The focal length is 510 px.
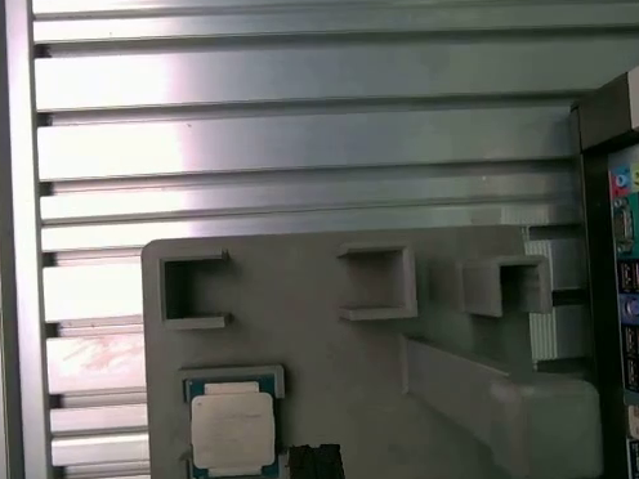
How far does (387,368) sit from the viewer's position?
0.286 metres

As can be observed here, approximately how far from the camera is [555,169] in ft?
1.034

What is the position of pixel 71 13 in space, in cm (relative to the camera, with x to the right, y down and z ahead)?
(-14.3, -13.1, 28.9)

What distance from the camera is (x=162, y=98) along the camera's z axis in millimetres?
290

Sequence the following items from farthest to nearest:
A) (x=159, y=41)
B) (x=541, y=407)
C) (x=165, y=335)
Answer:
(x=159, y=41) > (x=165, y=335) > (x=541, y=407)

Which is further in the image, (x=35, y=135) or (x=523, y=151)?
(x=523, y=151)

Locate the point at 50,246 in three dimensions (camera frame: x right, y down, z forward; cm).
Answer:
(-15.1, 0.4, 27.7)

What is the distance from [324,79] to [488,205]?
12.1cm

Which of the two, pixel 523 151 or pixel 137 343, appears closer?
pixel 137 343

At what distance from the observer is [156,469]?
26.6cm

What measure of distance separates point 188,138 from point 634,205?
244 mm

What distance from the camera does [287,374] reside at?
0.279m

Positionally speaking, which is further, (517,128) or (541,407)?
(517,128)

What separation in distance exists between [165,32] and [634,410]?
0.335 meters

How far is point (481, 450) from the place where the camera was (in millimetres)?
289

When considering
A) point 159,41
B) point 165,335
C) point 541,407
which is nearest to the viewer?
point 541,407

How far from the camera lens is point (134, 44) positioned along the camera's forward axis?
0.292 metres

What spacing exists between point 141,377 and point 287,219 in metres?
0.122

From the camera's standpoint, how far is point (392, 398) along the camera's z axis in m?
0.285

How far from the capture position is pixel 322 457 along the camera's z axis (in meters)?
0.150

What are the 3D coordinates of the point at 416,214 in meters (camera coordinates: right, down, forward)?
(0.056, -0.014, 0.302)

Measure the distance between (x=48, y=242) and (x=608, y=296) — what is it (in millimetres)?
315

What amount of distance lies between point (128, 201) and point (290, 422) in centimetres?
15.4
